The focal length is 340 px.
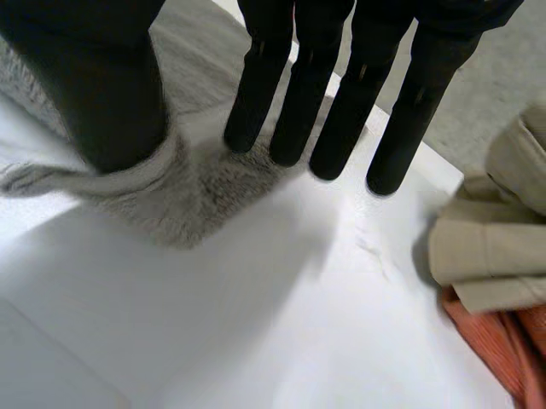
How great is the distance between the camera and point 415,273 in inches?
9.25

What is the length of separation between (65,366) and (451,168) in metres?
0.56

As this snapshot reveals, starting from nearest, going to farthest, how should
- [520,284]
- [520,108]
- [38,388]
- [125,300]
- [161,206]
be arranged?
[38,388] < [125,300] < [161,206] < [520,284] < [520,108]

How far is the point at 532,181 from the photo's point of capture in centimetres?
20.9

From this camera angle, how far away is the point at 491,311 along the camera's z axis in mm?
216

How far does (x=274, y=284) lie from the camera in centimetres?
16.4

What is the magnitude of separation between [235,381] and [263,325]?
1.05 inches

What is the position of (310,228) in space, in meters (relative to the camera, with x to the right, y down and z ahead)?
(0.025, 0.017, 0.210)

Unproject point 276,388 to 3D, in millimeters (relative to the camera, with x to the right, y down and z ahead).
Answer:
(3, 73, 131)

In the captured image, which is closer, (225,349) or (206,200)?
(225,349)

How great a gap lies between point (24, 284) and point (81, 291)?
1.7 centimetres

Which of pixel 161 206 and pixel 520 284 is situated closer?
pixel 161 206

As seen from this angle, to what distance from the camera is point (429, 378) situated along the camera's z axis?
177 mm

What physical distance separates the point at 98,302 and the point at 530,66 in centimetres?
58.0

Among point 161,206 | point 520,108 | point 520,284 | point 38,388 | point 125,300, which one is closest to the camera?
point 38,388

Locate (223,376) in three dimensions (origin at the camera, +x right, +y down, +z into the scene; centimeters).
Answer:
(-1.7, 6.4, 12.3)

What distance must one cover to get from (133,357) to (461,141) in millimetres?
564

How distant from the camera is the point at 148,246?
14.0 cm

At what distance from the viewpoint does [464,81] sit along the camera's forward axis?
1.614ft

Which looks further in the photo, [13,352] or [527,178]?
[527,178]

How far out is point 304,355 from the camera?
14.6cm

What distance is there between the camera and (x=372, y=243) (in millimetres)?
235
